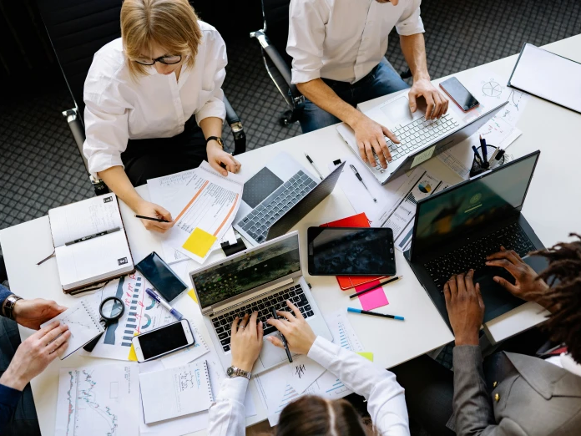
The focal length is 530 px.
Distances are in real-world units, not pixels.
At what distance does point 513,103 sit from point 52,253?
5.58ft

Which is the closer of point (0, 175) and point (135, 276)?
point (135, 276)

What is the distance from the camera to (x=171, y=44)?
1.58 meters

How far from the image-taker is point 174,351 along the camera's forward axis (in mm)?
1540

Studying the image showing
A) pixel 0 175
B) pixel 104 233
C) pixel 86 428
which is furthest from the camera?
pixel 0 175

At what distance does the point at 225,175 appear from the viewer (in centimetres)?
183

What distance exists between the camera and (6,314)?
1578 mm

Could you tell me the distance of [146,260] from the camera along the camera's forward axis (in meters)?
1.66

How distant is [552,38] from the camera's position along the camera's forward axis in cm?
314

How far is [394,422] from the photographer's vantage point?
1.43 metres

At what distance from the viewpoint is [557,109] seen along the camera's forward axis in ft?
6.43

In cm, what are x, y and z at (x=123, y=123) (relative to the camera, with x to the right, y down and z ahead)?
(-57, -32, 182)

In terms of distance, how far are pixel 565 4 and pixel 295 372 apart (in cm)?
303

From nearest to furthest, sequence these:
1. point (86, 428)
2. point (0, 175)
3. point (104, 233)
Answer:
point (86, 428) → point (104, 233) → point (0, 175)

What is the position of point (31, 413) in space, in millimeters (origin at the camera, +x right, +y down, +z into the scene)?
(-797, 602, 1646)

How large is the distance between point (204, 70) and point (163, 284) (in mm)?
789

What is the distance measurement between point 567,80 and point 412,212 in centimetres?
86

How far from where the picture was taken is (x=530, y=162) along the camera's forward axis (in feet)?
5.07

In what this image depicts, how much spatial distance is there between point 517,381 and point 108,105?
4.90 ft

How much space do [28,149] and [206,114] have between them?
1291 mm

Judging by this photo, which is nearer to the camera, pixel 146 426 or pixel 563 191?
pixel 146 426

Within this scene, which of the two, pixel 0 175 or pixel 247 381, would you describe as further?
pixel 0 175

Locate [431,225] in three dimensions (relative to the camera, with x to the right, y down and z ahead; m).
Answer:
(0.42, 0.02, 1.57)
